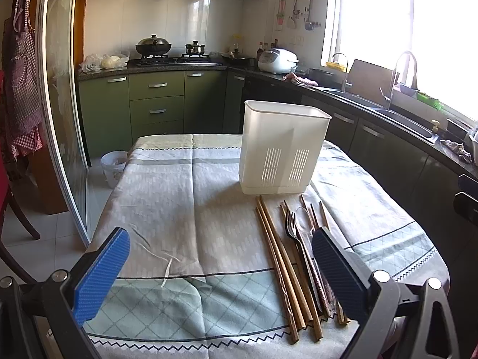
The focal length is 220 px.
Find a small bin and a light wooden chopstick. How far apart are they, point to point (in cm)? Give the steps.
Small bin: pixel (283, 136), depth ≈ 33.8 cm
Light wooden chopstick: pixel (307, 316), depth ≈ 19.7 cm
Difference across the image ≈ 22.0 cm
Depth difference = 33.8 − 19.7 = 14.1 cm
Total distance = √(difference across the image² + depth difference²) = √(22.0² + 14.1²) = 26.1 cm
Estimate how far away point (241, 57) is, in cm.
189.8
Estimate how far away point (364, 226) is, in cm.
33.4
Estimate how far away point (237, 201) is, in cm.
38.0
